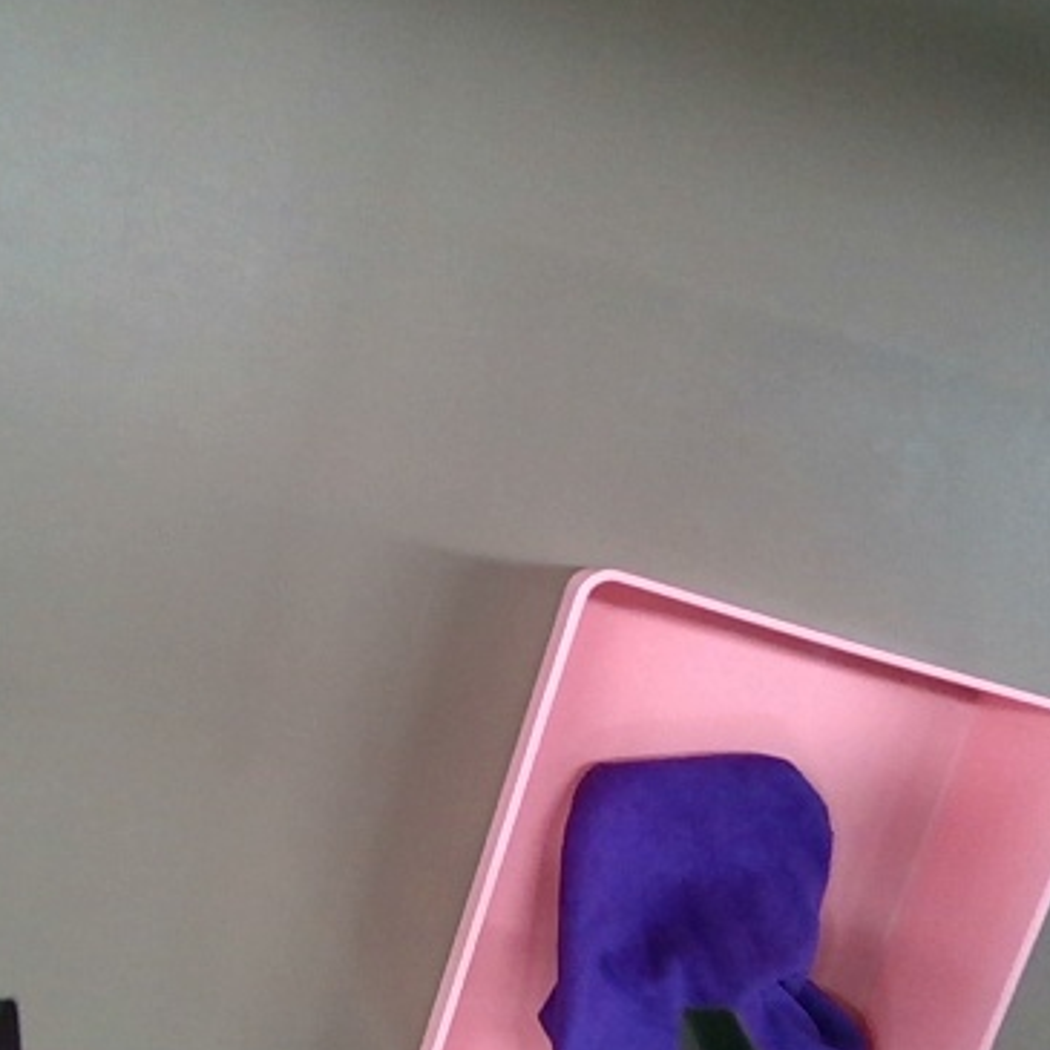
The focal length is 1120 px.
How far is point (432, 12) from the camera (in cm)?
51.8
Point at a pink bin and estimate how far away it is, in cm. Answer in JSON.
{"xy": [956, 781], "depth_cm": 57.6}
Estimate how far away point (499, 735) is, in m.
0.577
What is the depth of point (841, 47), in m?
0.520
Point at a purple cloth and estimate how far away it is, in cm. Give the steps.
Position in the image: (694, 852)
Endpoints: (559, 955), (814, 934)
Size in the image = sqrt((814 - 559)^2 + (955 - 934)^2) = 256 px
True size ≈ 13.4 cm
Depth = focal length * true size / size in the image = 1120 * 13.4 / 256 = 58.6 cm
